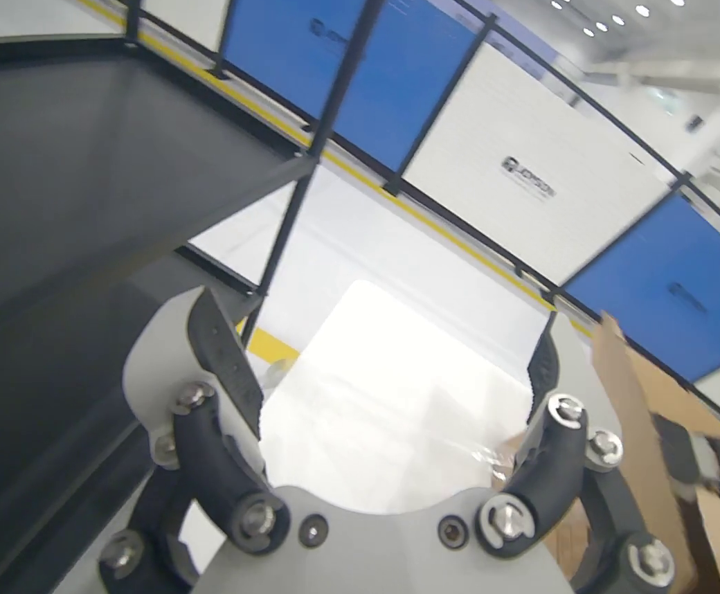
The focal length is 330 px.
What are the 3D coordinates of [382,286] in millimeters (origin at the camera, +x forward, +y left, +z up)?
(1678, -117, 51)

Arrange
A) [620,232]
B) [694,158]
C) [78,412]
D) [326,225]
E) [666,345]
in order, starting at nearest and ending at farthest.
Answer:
[78,412] < [326,225] < [620,232] < [666,345] < [694,158]

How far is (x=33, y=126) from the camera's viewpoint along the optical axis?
0.319 metres

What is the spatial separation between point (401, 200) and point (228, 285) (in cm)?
190.1

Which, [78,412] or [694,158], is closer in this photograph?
[78,412]

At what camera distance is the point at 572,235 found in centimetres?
219.7

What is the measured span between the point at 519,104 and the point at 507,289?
117.4 cm

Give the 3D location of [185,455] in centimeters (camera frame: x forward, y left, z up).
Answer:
(6.7, 3.5, -3.2)

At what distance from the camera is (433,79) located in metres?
1.959

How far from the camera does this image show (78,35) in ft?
1.475

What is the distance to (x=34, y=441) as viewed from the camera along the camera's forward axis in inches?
17.39

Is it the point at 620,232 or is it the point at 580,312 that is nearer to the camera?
the point at 620,232

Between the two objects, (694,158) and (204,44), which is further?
(694,158)

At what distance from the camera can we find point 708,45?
2.787 metres

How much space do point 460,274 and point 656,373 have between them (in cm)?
176.4

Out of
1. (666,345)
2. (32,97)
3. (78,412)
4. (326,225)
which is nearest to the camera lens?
(32,97)

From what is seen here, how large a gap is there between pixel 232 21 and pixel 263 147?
7.743 feet

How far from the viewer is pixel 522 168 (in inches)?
81.46

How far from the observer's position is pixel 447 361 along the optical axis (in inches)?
20.68

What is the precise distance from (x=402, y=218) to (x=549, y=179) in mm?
982

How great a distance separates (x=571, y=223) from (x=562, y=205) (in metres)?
0.152

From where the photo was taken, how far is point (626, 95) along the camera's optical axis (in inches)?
128.26

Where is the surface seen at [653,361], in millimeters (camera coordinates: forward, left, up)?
(2516, -2446, -539)
